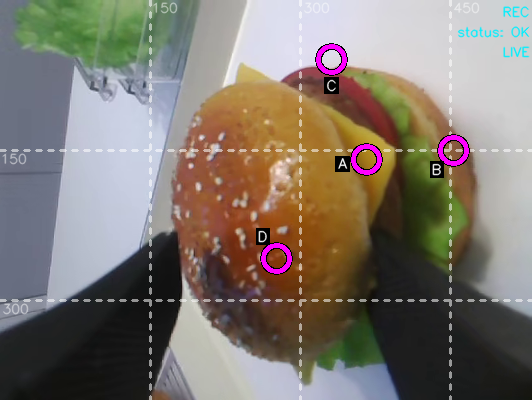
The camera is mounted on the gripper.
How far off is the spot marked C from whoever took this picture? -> 19.3 cm
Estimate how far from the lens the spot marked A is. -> 10.6 cm
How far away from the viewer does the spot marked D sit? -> 9.1 cm
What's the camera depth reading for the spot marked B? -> 13.5 cm
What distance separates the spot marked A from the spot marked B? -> 4.7 cm
